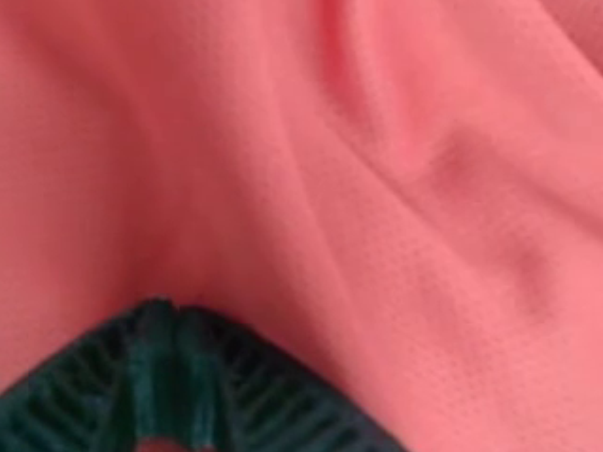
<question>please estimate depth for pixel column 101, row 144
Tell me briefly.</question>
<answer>Approximately 13 cm.</answer>
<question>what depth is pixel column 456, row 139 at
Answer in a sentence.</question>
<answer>Pixel column 456, row 139 sits about 13 cm away.</answer>
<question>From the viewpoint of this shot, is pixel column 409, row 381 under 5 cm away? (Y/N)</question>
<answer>N</answer>
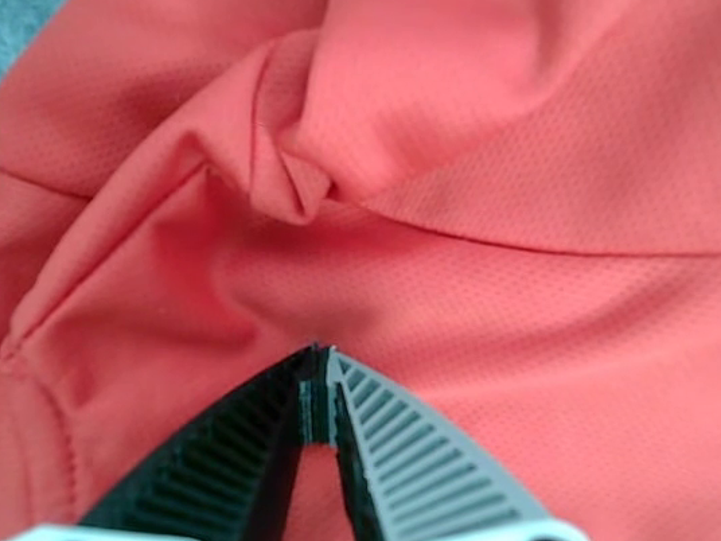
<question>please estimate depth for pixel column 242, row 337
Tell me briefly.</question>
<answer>Approximately 13 cm.</answer>
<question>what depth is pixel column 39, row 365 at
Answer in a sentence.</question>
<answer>Pixel column 39, row 365 sits about 13 cm away.</answer>
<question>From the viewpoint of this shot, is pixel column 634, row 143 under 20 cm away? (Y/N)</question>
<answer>Y</answer>
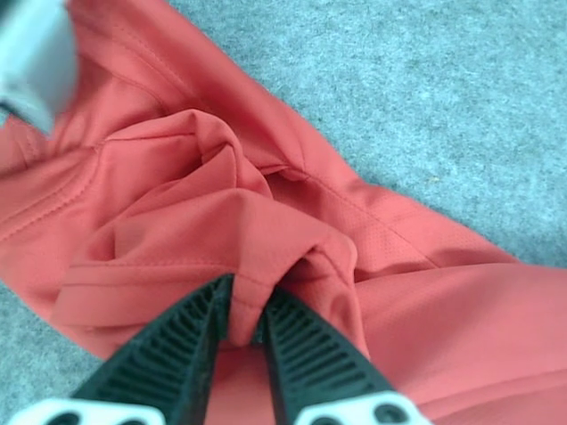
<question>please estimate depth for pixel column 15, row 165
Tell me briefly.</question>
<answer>Approximately 16 cm.</answer>
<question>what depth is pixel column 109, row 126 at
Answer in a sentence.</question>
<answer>Pixel column 109, row 126 sits about 16 cm away.</answer>
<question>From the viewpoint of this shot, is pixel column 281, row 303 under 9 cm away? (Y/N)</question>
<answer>N</answer>
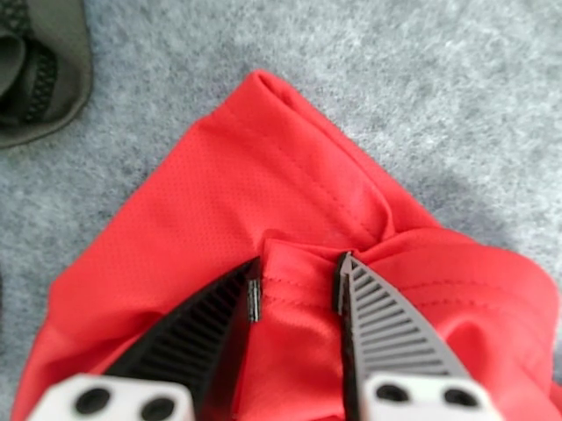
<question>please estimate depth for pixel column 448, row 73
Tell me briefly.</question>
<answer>Approximately 11 cm.</answer>
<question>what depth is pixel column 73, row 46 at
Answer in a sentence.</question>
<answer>Pixel column 73, row 46 sits about 10 cm away.</answer>
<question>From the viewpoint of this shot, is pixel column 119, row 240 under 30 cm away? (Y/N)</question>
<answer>Y</answer>
